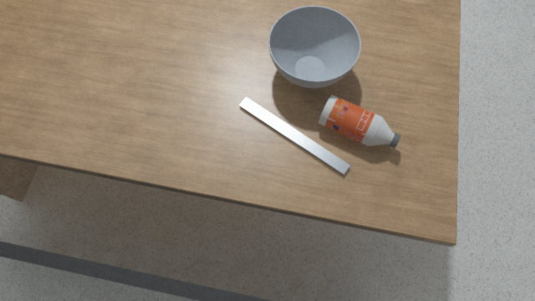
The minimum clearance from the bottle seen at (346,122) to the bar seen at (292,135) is 3.8 centimetres.
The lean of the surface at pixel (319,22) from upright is 25°.
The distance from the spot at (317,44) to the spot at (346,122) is 22.7 centimetres.
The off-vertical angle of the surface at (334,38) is 34°.
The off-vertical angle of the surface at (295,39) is 39°.
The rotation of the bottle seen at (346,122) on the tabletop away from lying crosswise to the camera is 28°.
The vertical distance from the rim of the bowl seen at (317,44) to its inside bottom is 9.7 centimetres.
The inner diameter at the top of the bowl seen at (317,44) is 18.7 centimetres.
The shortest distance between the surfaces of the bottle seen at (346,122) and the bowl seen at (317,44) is 2.0 centimetres.
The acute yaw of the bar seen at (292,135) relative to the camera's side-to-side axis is 37°.
